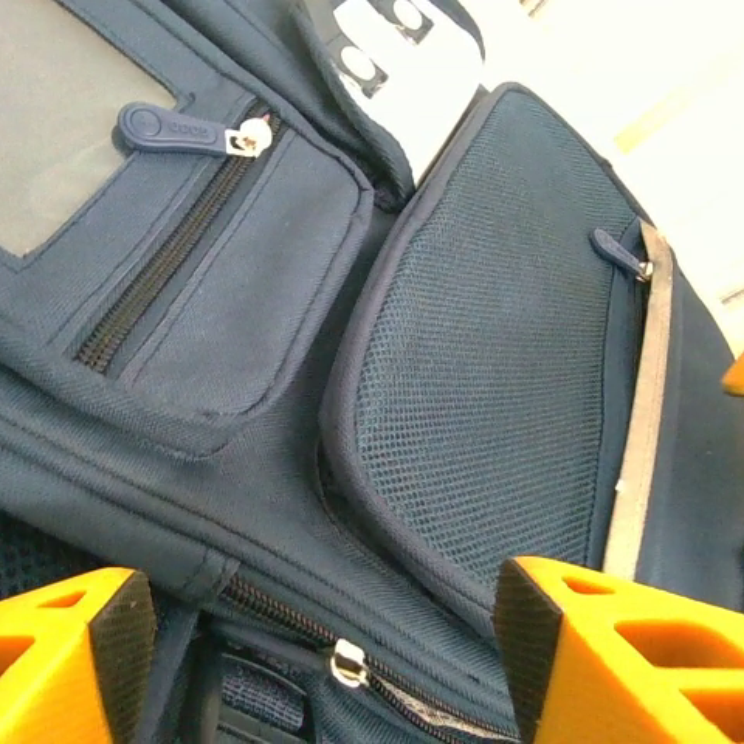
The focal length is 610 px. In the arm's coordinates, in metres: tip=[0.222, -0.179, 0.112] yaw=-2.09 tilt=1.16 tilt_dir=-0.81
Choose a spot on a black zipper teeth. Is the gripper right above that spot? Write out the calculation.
Black zipper teeth: pixel (110, 332)
Where the gripper would land: (180, 644)
Gap right in the picture: about -0.034 m
Gap up in the picture: about 0.057 m
Picture right, in the arm's axes = (cos(yaw), sin(yaw)) = (cos(-2.09), sin(-2.09)) = (-0.496, -0.868)
Picture up, in the arm's axes = (-sin(yaw), cos(yaw)) = (0.868, -0.496)
Move = gap right * picture right + gap up * picture up = -0.034 * (-0.496, -0.868) + 0.057 * (0.868, -0.496) = (0.066, 0.001) m
New position = tip + move = (0.222, -0.179) + (0.066, 0.001) = (0.288, -0.178) m
Length of the move = sqrt(0.066^2 + 0.001^2) = 0.066 m
Lined up (within 0.02 m)? 0.066 >= 0.02, so no
